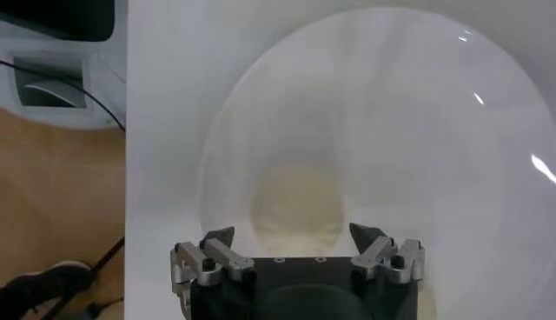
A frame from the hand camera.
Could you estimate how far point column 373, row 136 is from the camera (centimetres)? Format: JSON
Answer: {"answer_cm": 25}
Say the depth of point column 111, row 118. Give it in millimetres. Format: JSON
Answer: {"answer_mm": 754}
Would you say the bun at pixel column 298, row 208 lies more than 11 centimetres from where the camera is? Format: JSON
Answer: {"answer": true}
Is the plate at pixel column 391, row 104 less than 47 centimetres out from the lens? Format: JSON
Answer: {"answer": true}
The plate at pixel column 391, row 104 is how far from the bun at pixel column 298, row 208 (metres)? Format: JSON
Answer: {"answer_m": 0.12}
